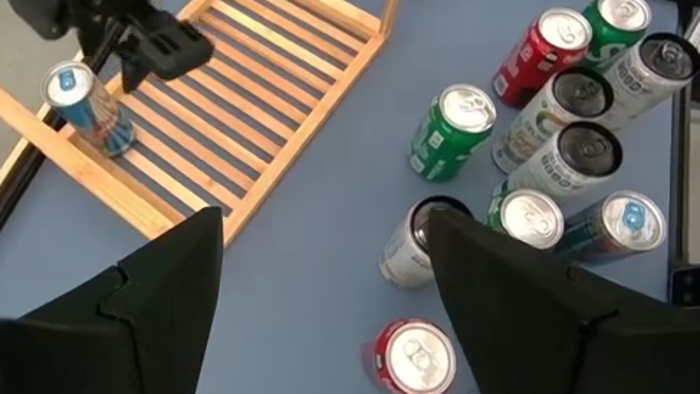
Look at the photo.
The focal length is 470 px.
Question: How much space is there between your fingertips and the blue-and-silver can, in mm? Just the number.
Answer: 412

